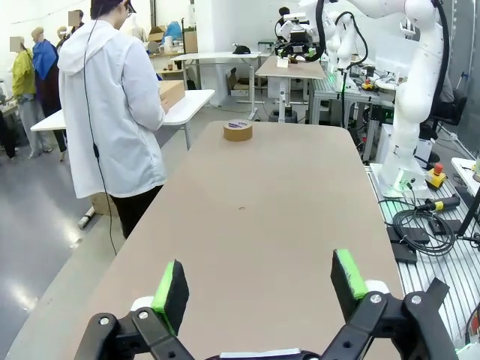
How far is the tape roll seen at [237, 130] from where the picture was taken? Roughly is fine.
roughly 0.95 meters

How wide is the tape roll seen at [237, 130], for grasping purposes? Roughly is fine.
roughly 0.10 meters

